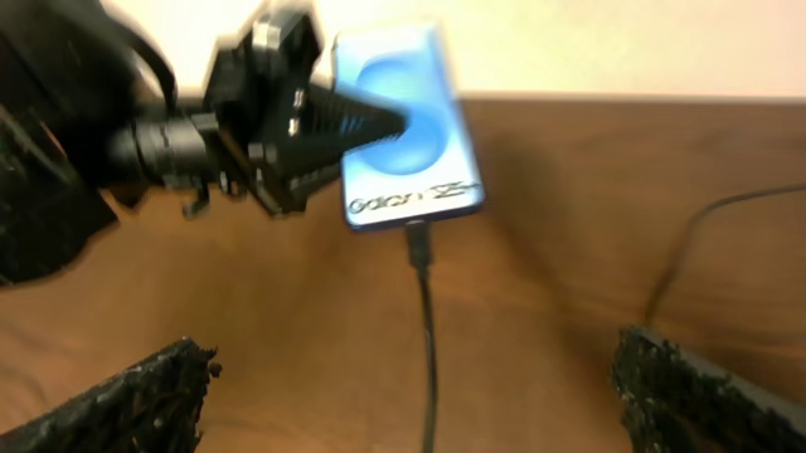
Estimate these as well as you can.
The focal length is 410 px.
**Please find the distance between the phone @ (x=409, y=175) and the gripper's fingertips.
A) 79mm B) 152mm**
B)

